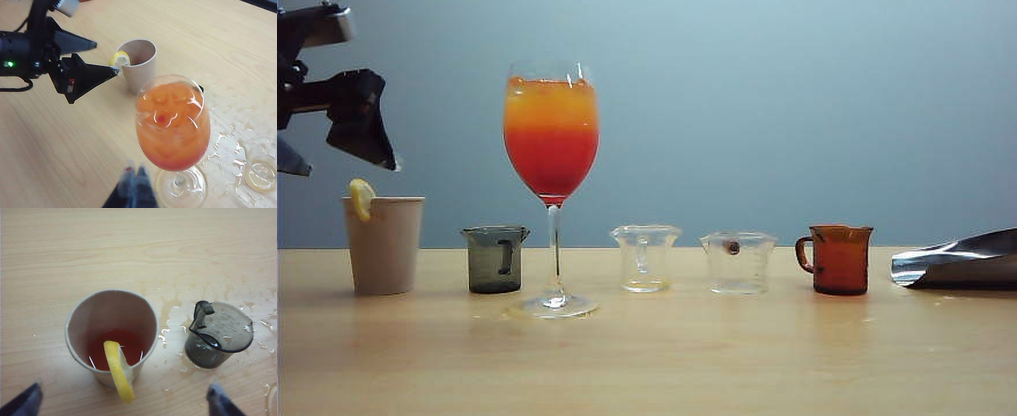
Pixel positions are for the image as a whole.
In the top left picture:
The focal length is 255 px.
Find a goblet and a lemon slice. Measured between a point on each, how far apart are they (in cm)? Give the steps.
Goblet: at (172, 123), depth ~ 23.2 cm
Lemon slice: at (121, 58), depth ~ 43.1 cm
Difference across the image ~ 10.5 cm
Depth difference = 43.1 - 23.2 = 19.9 cm
Distance = sqrt(difference across the image**2 + depth difference**2) = sqrt(10.5**2 + 19.9**2) = 22.5 cm
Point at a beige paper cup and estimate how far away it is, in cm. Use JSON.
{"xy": [140, 68], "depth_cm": 43.1}
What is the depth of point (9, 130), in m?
0.478
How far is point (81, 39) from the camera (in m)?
0.411
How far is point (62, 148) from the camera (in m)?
0.439
